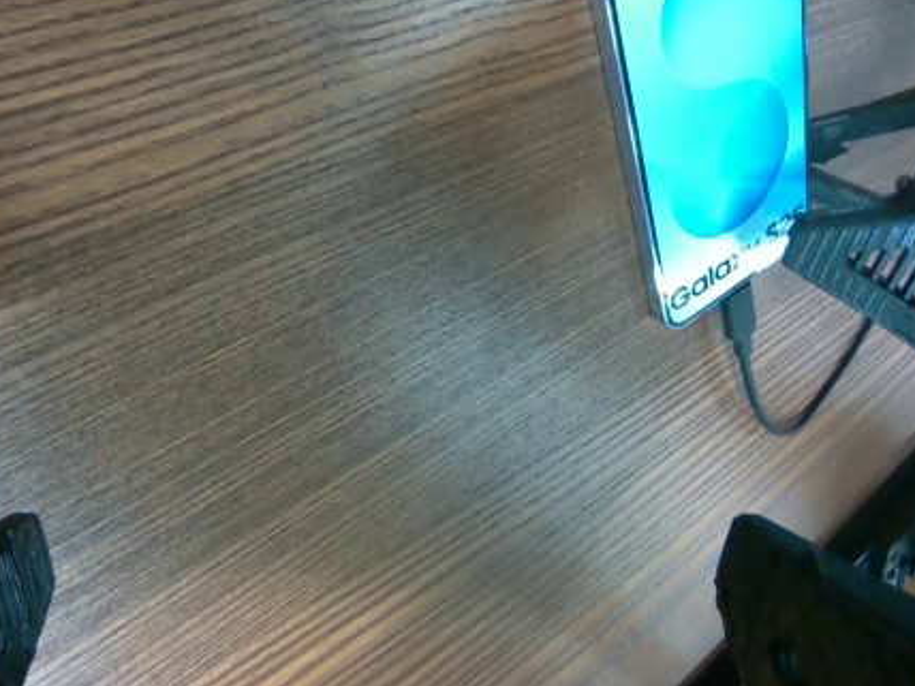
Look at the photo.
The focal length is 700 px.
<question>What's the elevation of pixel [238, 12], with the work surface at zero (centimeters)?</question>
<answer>It's 0.0 cm up.</answer>
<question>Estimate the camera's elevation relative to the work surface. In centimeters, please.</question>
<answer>The camera is at 13.2 cm.</answer>
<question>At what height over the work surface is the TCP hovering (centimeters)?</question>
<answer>I'd estimate 6.9 cm.</answer>
